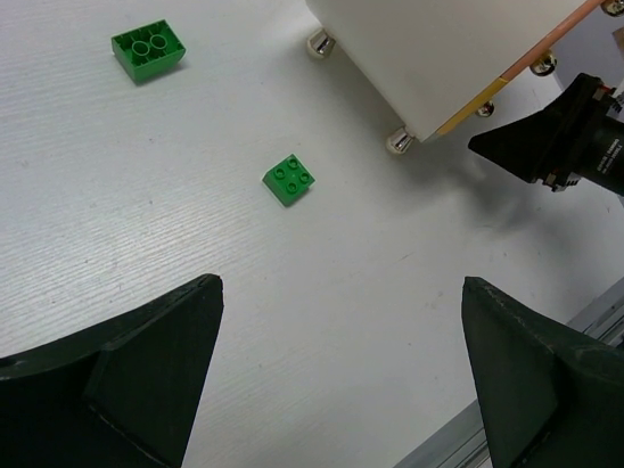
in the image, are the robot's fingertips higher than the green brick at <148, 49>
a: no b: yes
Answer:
a: no
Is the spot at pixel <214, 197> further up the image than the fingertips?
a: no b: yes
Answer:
b: yes
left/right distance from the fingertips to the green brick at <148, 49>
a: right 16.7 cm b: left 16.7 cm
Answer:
b: left 16.7 cm
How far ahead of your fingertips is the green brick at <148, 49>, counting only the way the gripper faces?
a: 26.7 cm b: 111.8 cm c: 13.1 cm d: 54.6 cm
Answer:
a: 26.7 cm
